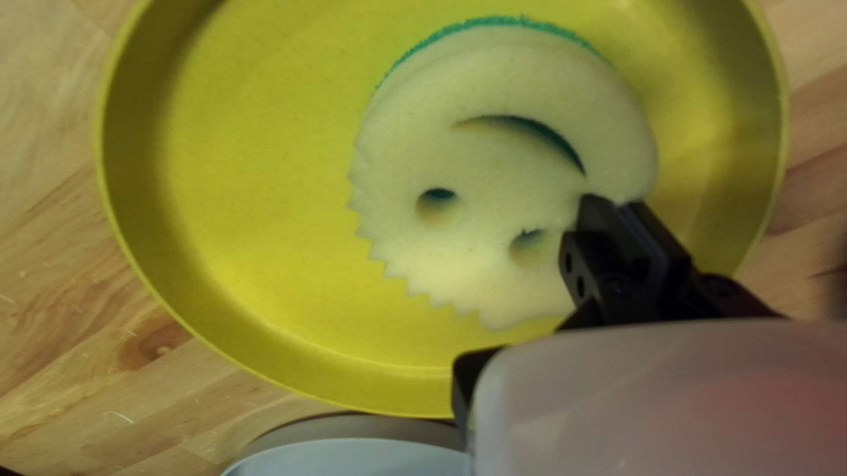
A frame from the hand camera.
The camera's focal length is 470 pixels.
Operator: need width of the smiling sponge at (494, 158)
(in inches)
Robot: It's about 3.0 in across.
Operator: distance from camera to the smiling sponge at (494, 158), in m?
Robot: About 0.144 m from the camera.
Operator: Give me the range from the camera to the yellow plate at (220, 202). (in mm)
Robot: Roughly 201 mm from the viewpoint.
